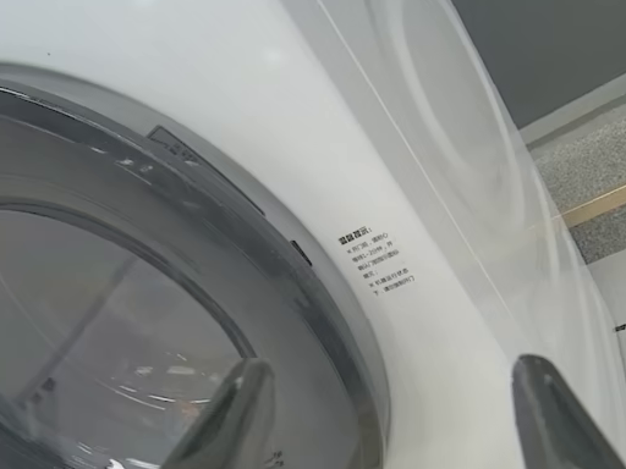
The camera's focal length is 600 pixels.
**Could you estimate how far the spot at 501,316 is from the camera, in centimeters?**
43.7 centimeters or so.

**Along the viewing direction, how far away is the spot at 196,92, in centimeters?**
Estimated at 38.2 centimeters.

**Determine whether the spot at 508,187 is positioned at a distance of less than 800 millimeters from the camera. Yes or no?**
yes

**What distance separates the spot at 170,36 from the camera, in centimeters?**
The spot at 170,36 sits about 37.1 centimeters away.

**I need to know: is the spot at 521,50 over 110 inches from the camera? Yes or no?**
no

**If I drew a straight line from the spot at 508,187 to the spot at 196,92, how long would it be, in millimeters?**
372 millimeters or so.

